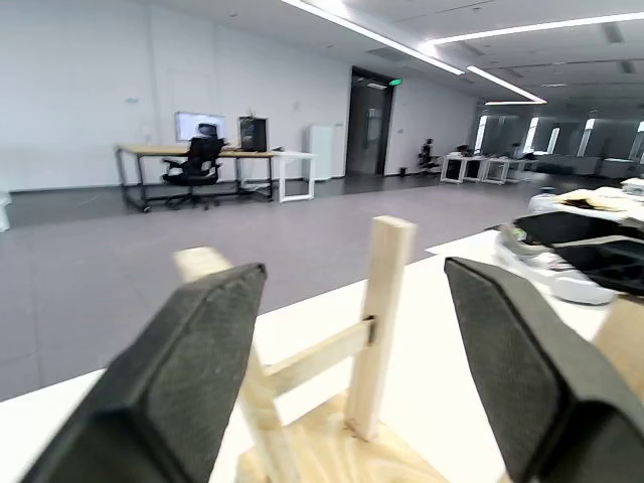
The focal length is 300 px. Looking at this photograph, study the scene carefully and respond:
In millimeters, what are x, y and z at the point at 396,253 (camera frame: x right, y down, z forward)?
(46, -3, 214)

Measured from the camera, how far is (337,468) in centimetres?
24.9

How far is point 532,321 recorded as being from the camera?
0.200 ft

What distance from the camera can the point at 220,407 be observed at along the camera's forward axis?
0.071 meters

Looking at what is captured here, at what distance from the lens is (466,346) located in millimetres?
86

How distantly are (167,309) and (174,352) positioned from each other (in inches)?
0.51

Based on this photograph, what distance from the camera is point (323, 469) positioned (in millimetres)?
249

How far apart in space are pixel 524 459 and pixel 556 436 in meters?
0.011

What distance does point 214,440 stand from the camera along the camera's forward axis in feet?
0.224

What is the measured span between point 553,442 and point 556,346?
1.7 cm

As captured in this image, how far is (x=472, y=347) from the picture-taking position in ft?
0.265

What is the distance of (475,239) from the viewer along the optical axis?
89.9 centimetres

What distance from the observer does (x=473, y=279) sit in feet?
0.261

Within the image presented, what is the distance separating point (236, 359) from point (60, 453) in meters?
0.040

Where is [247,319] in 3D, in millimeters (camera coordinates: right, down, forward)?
(-24, 18, 87)

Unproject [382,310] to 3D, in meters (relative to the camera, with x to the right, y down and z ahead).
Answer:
(0.040, 0.041, 0.234)
